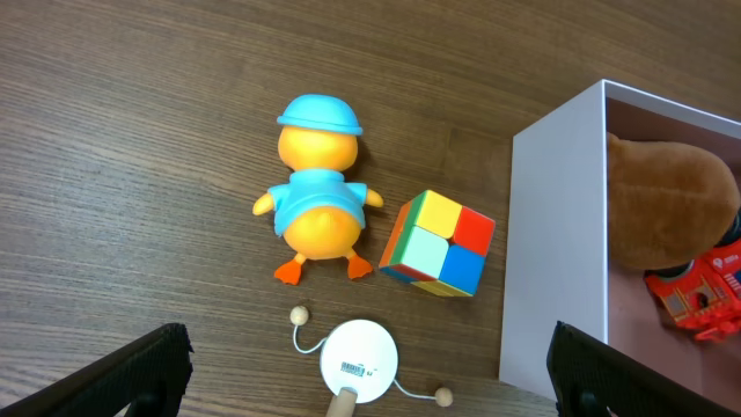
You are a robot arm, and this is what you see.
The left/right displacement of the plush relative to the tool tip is 8 inches right.
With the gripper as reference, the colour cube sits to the right.
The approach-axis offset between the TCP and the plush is 6 inches.
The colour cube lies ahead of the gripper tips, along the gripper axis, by 5 inches.
